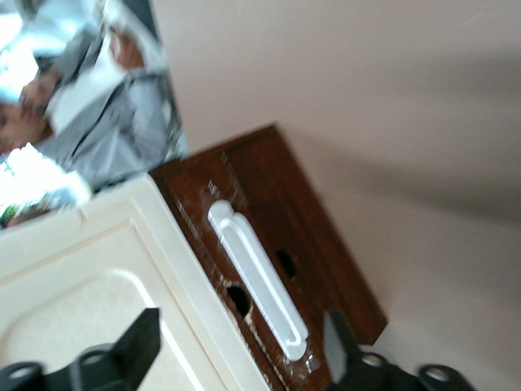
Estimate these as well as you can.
Q1. 15cm forward along the gripper axis — would that still leave it short of the long white bar handle at (257, 280)? (Y/N)
A1. Y.

